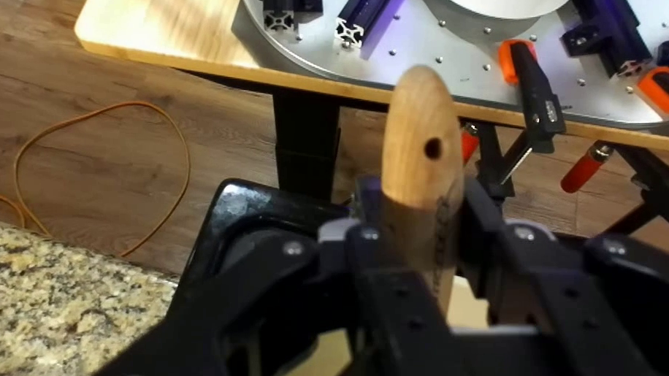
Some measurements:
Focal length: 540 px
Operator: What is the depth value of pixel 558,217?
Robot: Maybe 136.2 cm.
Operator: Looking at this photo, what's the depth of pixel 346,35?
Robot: Somewhere near 43.6 cm.
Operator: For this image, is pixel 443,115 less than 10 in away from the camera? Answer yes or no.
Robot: yes
